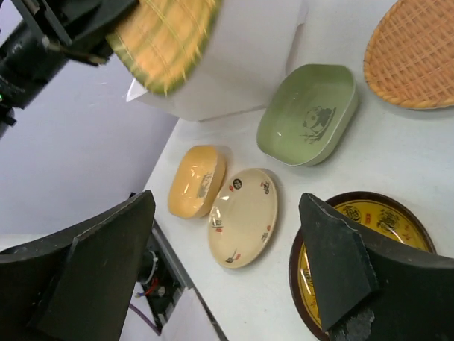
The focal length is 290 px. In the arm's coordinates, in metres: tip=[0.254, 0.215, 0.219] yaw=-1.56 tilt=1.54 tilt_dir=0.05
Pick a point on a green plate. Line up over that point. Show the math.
Green plate: at (311, 107)
Where the gripper would land: (401, 275)
Error right in the image ≈ -0.048 m
Error up in the image ≈ 0.246 m
Image right, in the arm's axes = (cos(yaw), sin(yaw)) = (cos(-1.56), sin(-1.56)) = (0.011, -1.000)
Image up, in the arm's axes = (-sin(yaw), cos(yaw)) = (1.000, 0.011)
Move = error right × image right + error up × image up = -0.048 × (0.011, -1.000) + 0.246 × (1.000, 0.011) = (0.245, 0.051) m
New position = tip + move = (0.254, 0.215) + (0.245, 0.051) = (0.499, 0.266) m
Length of the move = √(0.245² + 0.051²) = 0.250 m
Lined up before moving (within 0.02 m)? 0.250 ≥ 0.02, so no
